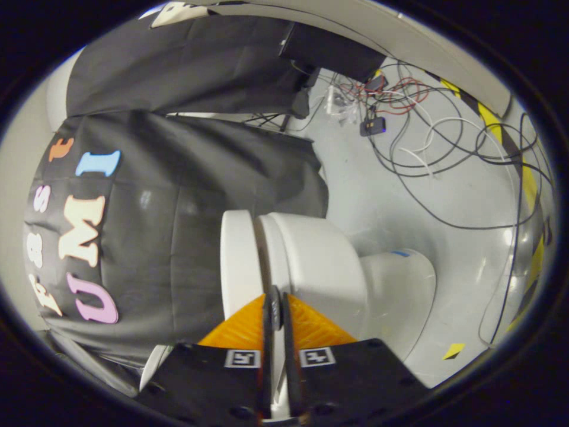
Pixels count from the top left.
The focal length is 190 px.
**Question:** What depth does the camera see the point at [296, 138] at? Reply in plain English.
**Answer:** Judging by eye, the point at [296, 138] is 109.5 centimeters from the camera.

**Question:** What's the as-the-crow-flies distance from the point at [195, 240] to the pale grey floor located at [427, 196]? Reply in plain English.
**Answer:** Between the point at [195, 240] and the pale grey floor located at [427, 196], the distance is 84.3 centimeters.

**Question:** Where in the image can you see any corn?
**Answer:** I can't see the corn here.

**Question:** Locate a black cloth wall with one point.
**Answer:** [172, 237]

**Question:** What distance is the small black box located at [372, 126] from the camera at? Reply in plain English.
**Answer:** Measured from the camera, the small black box located at [372, 126] is 54.0 centimeters away.

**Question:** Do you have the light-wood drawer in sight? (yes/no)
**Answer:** no

**Question:** depth of the point at [242, 205]
Reply in plain English.
**Answer:** The point at [242, 205] has a depth from the camera of 89.8 centimeters.

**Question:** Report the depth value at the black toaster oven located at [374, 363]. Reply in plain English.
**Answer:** I can't answer that: there isn't a black toaster oven in the photo.

